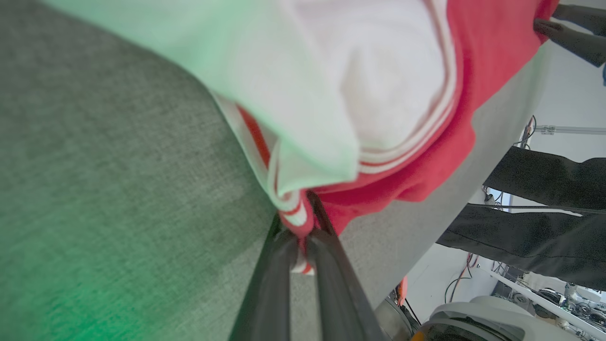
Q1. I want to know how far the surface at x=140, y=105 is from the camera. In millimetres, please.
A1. 61 millimetres from the camera.

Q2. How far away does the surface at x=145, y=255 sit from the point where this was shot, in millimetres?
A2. Its depth is about 74 millimetres.

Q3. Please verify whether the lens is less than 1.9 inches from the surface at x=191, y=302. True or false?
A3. False

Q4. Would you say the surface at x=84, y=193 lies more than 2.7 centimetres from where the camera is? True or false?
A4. True

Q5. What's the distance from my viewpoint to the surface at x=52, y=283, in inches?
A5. Around 2.5 inches.

